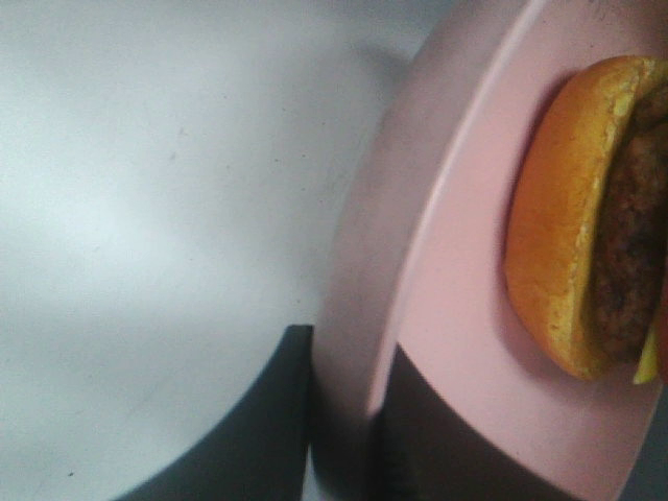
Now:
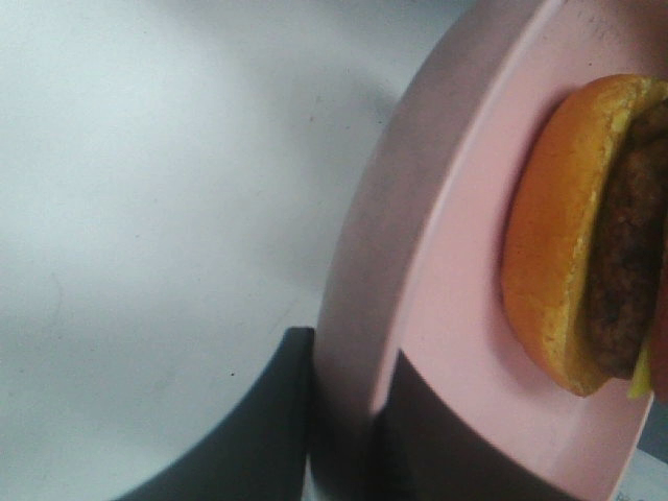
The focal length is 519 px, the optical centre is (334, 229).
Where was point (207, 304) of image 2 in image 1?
[13, 391]
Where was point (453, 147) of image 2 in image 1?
moved
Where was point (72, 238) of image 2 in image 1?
out of view
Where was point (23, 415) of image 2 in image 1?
out of view
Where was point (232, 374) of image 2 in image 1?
[60, 475]
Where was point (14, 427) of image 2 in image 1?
out of view
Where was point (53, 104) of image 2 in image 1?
out of view
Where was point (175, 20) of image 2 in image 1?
out of view
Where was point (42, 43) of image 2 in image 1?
out of view
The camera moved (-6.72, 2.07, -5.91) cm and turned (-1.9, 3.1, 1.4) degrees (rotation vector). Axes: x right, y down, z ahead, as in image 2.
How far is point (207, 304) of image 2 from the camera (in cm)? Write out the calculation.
In image 1: (13, 391)
Lens distortion: small
Without the rotation = (13, 391) rotated by (1.9, -3.1, -1.4) degrees = (-20, 386)
Shift in x = -20 - 207 = -227 px
Pixels from centre = -20 - 334 = -354 px
Depth = (focal length × move right - pixels from centre × move ahead) / shift = (519 × (-6.72) - (-354) × (-5.91)) / (-227) = (-3487.68 - 2092.14) / (-227) = -5579.82 / (-227) = 24.6 cm
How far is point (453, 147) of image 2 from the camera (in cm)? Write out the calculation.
In image 1: it moved, so can't triangulate
Depth by eye ≈ 7.6 cm
